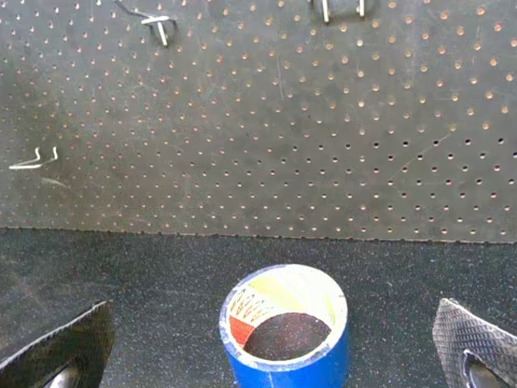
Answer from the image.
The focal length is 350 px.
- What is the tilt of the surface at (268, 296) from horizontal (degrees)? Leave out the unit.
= 87
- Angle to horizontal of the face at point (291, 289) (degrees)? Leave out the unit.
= 85
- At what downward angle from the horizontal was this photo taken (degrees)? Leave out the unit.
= 28
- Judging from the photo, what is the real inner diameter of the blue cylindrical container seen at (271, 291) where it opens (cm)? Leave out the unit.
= 8.0
